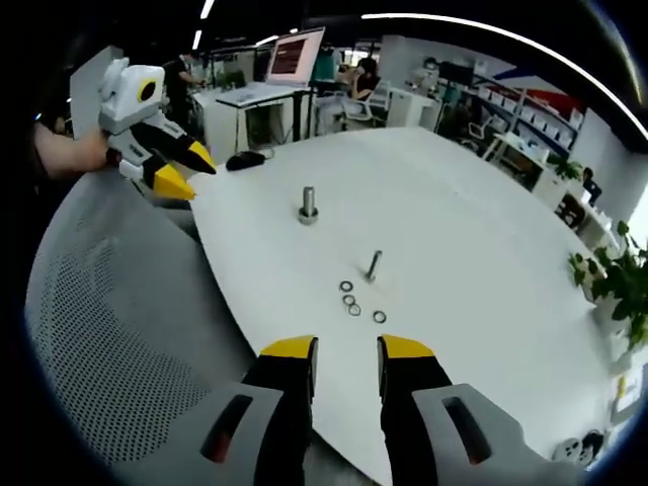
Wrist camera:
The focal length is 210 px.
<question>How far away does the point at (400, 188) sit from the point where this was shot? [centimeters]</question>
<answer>Its depth is about 49.8 cm.</answer>
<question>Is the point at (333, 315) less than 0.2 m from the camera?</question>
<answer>Nope</answer>
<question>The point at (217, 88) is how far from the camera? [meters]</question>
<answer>2.421 m or so.</answer>
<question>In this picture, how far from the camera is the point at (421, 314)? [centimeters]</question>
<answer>That's 27.5 cm.</answer>
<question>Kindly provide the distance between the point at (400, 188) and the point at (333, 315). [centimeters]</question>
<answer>35.9 cm</answer>
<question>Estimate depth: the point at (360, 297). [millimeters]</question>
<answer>The camera is 288 mm from the point at (360, 297).</answer>
